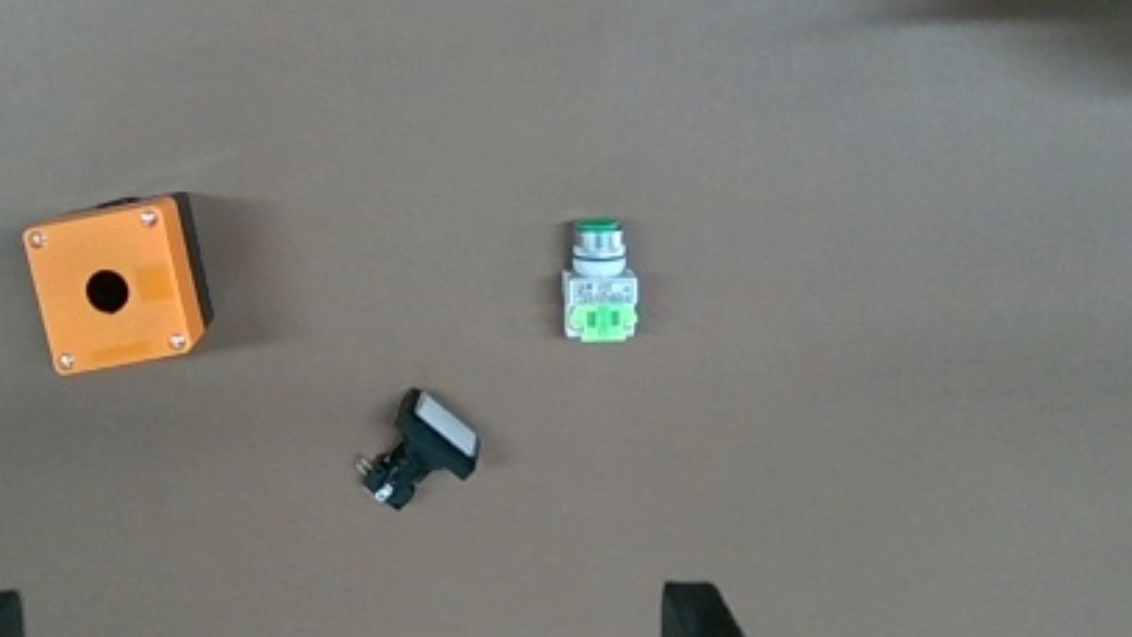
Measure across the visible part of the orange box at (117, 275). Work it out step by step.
True span ≈ 7.9 cm
Endpoints: (103, 208), (136, 360)
Apparent span = √((136 − 103)² + (360 − 208)²) = 156 px
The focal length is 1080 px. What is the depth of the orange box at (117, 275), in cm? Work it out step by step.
Distance = focal length × true span ÷ apparent span = 1080 × 7.9 ÷ 156 = 54.7 cm
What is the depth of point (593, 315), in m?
0.58
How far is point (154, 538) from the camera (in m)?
0.62
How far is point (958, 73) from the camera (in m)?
0.59
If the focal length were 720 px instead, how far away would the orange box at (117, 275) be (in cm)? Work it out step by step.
Distance = focal length × true span ÷ apparent span = 720 × 7.9 ÷ 156 = 36.5 cm
